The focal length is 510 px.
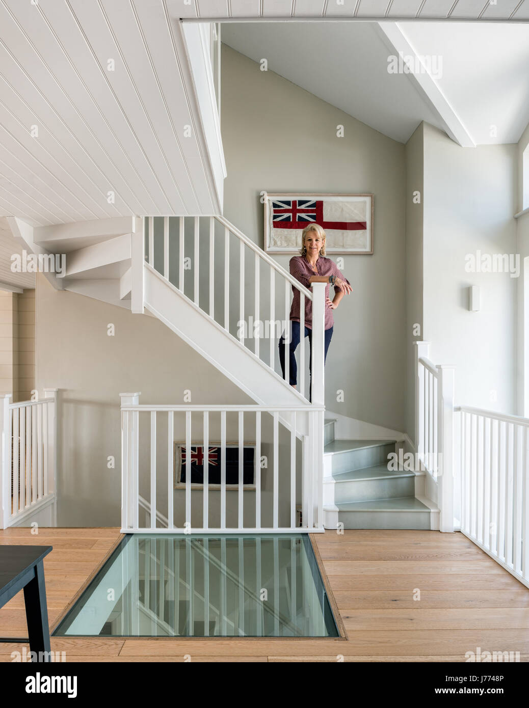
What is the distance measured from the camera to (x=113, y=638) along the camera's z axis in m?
2.13

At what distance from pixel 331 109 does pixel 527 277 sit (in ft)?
7.56

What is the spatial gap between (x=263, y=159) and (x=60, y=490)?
3.63 m

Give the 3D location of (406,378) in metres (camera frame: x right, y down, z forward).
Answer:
(1.28, 0.22, 4.57)

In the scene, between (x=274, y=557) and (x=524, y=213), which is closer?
(x=274, y=557)

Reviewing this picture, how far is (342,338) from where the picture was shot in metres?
4.70

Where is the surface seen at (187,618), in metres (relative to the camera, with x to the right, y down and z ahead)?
(-0.34, 1.19, 2.27)

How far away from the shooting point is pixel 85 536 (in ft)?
10.9

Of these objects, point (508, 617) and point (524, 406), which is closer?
point (508, 617)

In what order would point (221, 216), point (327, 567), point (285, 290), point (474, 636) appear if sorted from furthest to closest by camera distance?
point (285, 290), point (221, 216), point (327, 567), point (474, 636)

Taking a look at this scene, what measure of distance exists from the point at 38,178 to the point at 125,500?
205 centimetres

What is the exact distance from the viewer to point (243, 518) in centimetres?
480

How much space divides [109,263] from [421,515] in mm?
2848

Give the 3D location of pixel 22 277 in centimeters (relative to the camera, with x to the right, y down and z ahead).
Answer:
(-279, -88, 584)

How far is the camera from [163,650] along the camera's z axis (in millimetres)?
2039

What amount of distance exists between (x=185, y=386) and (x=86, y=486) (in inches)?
51.9

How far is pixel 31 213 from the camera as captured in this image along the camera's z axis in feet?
11.9

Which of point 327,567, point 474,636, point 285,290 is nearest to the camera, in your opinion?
point 474,636

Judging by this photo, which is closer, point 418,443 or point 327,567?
point 327,567

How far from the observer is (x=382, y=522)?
345 cm

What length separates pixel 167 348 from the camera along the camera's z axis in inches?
189

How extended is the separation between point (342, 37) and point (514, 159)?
1.66m

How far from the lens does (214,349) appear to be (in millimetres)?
3561
